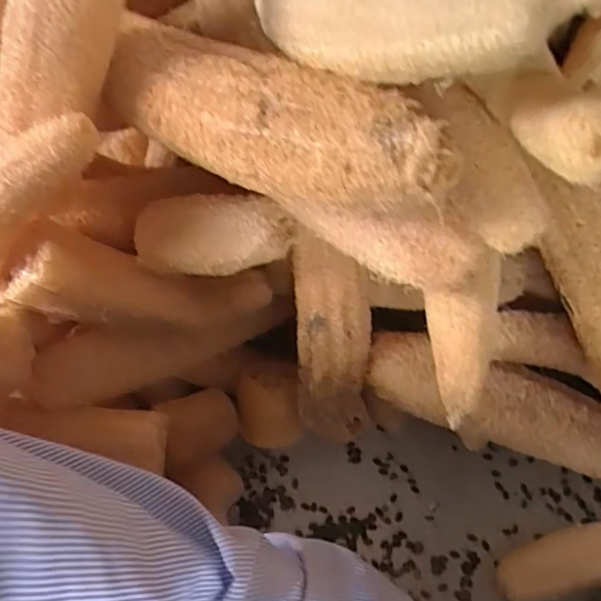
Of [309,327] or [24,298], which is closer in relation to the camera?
[24,298]

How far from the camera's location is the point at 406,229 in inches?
17.26

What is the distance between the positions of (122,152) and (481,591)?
0.701 m

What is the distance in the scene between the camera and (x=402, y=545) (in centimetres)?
67.8

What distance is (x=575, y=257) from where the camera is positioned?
52.4 centimetres

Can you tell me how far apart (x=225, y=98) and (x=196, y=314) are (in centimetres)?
24.2

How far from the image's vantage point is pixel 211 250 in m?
0.505

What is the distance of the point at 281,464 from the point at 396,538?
0.563 feet

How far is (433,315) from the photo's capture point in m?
0.486

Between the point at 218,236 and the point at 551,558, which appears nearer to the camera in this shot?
the point at 218,236

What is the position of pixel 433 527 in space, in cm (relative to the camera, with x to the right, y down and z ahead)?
(16.6, 28.4, 68.8)

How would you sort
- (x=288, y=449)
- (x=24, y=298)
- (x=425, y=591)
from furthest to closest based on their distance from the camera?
(x=288, y=449) > (x=425, y=591) > (x=24, y=298)

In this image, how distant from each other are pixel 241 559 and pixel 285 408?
0.337m

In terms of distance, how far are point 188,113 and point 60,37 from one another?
0.097 metres

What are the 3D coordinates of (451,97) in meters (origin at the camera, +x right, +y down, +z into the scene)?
(0.118, -0.158, 0.444)

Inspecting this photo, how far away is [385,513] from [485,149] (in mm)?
476

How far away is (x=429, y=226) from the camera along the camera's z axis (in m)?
0.433

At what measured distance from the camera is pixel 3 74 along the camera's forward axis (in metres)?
0.437

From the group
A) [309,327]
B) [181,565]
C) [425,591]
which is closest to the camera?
[181,565]

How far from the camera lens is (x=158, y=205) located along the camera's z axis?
52.6cm

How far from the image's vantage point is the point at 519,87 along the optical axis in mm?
403

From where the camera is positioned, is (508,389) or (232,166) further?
(508,389)

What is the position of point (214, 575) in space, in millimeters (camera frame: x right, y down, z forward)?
(-45, 145, 288)
